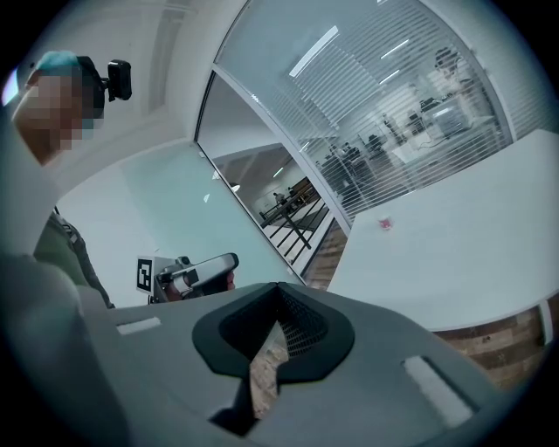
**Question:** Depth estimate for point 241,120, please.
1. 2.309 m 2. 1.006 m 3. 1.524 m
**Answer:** 3

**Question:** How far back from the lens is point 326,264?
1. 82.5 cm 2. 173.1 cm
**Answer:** 2

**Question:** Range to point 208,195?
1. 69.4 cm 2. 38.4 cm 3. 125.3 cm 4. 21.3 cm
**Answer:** 3

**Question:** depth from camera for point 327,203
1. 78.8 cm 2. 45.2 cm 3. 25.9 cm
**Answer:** 1

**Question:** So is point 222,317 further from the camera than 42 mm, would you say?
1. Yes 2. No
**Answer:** 1

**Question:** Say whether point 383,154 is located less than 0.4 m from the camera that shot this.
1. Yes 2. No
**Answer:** 2

